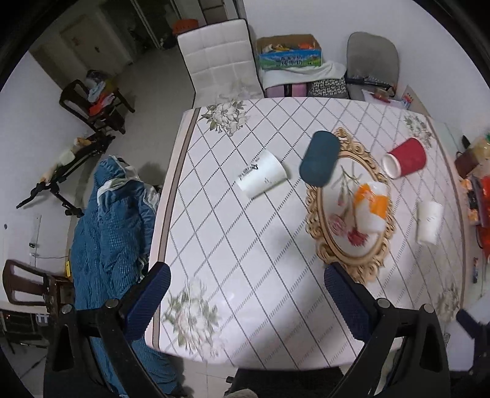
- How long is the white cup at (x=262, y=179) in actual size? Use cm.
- 9.3 centimeters.
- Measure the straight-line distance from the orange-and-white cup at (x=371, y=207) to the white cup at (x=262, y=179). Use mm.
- 213 millimeters.
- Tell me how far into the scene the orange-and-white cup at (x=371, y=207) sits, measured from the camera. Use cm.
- 28.5 centimeters.
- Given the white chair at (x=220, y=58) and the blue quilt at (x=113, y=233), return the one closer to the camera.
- The blue quilt.
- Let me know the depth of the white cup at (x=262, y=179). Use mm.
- 356 millimeters.
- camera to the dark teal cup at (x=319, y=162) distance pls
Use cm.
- 33.9 centimeters.
